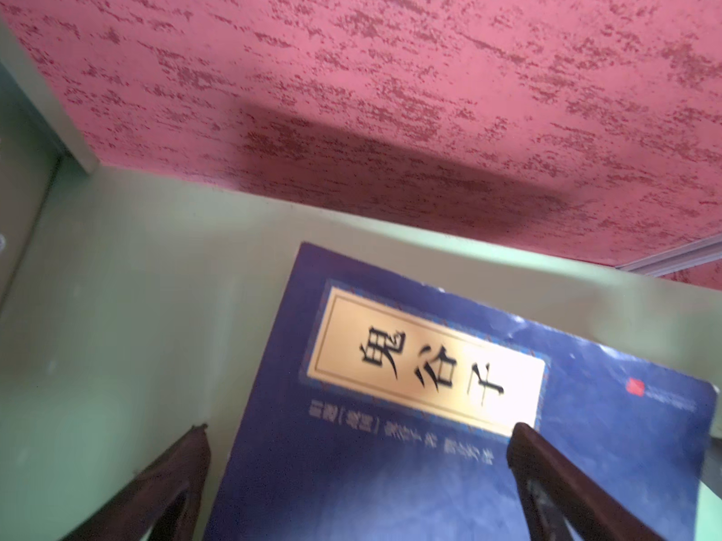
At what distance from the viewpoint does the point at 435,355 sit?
11.5 centimetres

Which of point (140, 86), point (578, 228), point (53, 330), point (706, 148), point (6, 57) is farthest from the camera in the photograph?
point (578, 228)

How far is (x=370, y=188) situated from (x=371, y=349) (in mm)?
335

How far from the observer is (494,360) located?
120 mm

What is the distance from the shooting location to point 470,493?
0.109 m

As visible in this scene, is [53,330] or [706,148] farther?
[706,148]

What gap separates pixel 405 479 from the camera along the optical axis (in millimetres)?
105

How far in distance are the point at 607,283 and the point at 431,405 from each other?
0.159 metres

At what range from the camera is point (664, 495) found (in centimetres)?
12.6

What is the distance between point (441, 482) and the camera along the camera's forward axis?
0.353 ft

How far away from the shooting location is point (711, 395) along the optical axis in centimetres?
13.2

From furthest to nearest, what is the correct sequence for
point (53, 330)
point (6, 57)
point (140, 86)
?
point (140, 86) → point (53, 330) → point (6, 57)

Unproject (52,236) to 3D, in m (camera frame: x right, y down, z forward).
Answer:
(-0.106, -0.011, 0.104)

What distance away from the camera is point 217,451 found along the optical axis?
0.353ft

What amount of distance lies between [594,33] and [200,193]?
295mm

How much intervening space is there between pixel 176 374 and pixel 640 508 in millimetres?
187

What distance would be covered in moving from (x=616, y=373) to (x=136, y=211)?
20.1cm

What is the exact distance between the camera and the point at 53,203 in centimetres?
10.6

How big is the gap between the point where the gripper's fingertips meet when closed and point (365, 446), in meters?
0.011

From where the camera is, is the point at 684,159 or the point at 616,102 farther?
the point at 684,159

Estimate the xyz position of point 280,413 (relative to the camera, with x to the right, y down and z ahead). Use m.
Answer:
(-0.027, 0.044, 0.100)

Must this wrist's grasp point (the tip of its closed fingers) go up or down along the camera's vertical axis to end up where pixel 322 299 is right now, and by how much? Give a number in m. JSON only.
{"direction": "up", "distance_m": 0.041}

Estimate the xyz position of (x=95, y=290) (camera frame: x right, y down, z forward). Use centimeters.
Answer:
(-9.2, 0.6, 10.4)

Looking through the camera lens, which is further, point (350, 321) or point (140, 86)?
point (140, 86)

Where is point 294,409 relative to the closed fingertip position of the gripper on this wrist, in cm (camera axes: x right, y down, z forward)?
(-2.1, -0.7, 0.7)

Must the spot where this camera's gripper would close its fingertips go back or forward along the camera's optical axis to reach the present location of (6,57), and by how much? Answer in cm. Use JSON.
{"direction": "back", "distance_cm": 1.9}

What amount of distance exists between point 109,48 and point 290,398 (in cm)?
31.3
